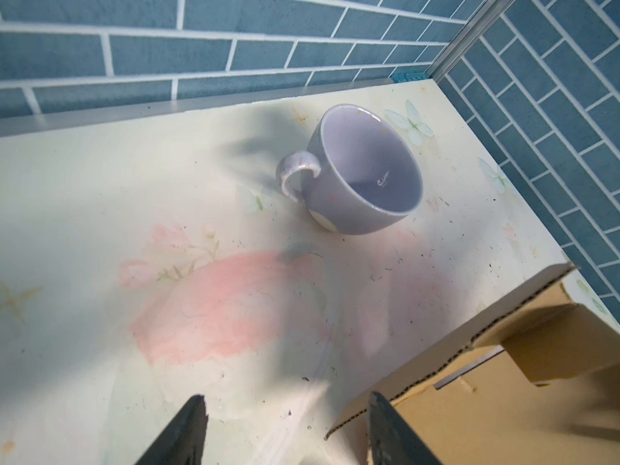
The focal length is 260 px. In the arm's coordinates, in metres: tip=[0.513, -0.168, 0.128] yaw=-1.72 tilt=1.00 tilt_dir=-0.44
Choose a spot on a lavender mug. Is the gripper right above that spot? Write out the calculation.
Lavender mug: pixel (364, 154)
Spot straight below the gripper: (222, 394)
Offset right in the image ≈ 0.130 m
Offset up in the image ≈ 0.228 m
Image right, in the arm's axes = (cos(yaw), sin(yaw)) = (cos(-1.72), sin(-1.72)) = (-0.149, -0.989)
Image up, in the arm's axes = (-sin(yaw), cos(yaw)) = (0.989, -0.149)
Move = offset right * image right + offset up * image up = 0.130 * (-0.149, -0.989) + 0.228 * (0.989, -0.149) = (0.206, -0.163) m
Goal = tip + move = (0.513, -0.168) + (0.206, -0.163) = (0.719, -0.331) m
Length of the move = sqrt(0.206^2 + (-0.163)^2) = 0.263 m
Lined up (within 0.02 m)? 0.263 >= 0.02, so no
